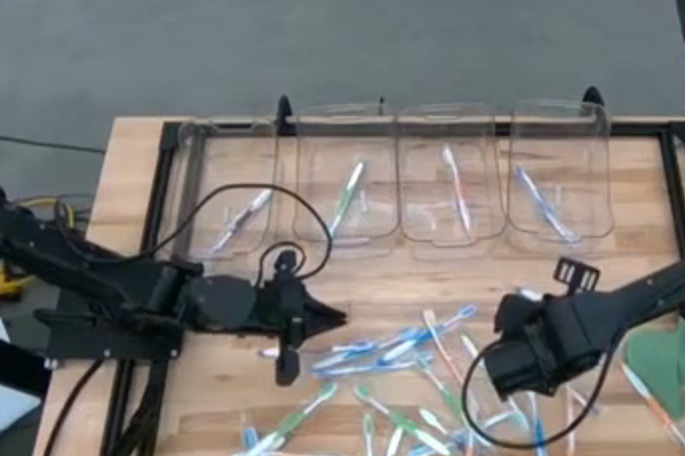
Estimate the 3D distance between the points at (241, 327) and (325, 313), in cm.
12.4
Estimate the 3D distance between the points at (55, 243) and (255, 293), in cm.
23.9
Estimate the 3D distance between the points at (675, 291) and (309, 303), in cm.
47.1
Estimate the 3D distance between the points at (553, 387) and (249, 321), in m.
0.404
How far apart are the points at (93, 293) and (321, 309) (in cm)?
30.9
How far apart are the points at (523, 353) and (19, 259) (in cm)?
62.6
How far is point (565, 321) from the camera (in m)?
0.664
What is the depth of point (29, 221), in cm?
72.2
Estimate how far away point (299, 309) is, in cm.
80.3
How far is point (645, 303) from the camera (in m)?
0.649
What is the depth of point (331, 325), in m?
0.883
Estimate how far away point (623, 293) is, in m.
0.660
